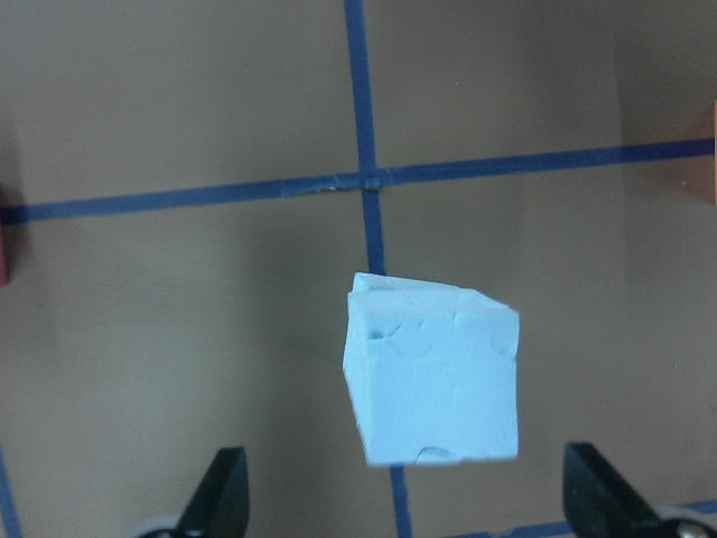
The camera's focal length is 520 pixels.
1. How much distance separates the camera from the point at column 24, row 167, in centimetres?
28.6cm
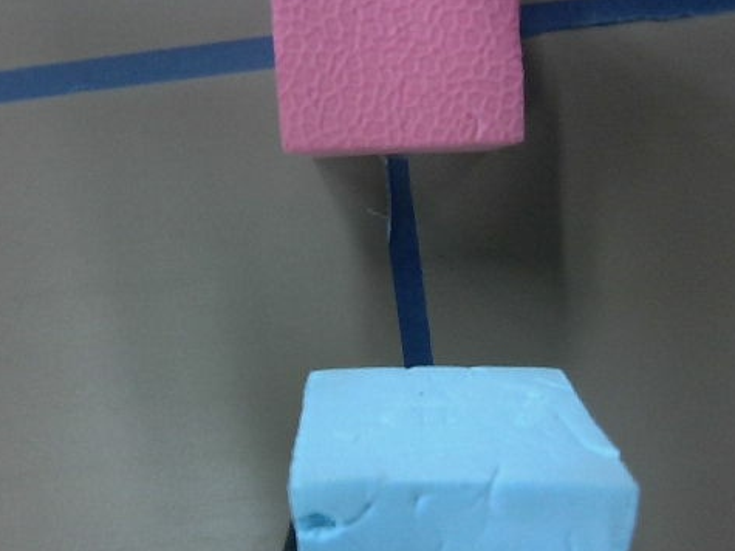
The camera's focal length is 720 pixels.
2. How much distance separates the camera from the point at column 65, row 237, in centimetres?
24.1cm
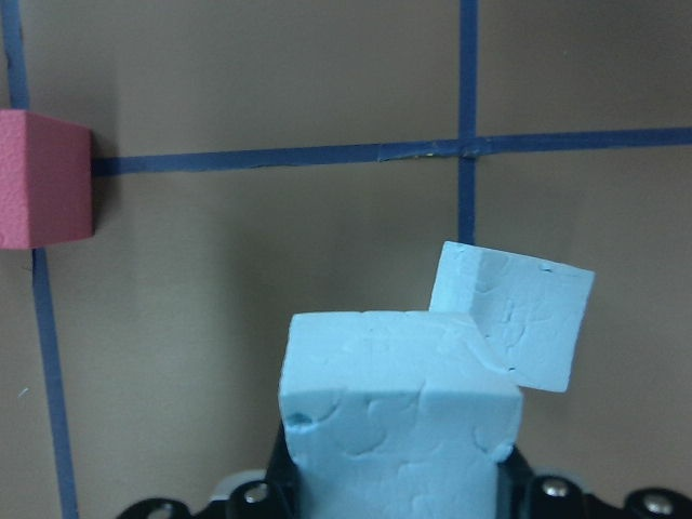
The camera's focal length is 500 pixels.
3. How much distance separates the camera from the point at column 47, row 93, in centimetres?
27.2cm
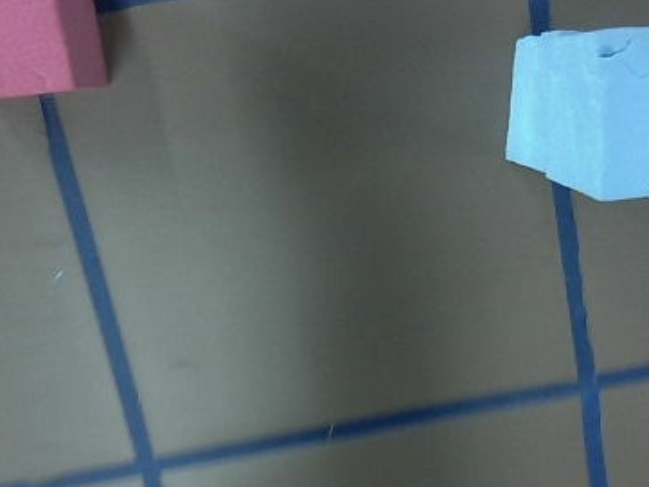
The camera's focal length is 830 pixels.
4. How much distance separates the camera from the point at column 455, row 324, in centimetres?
50.5cm
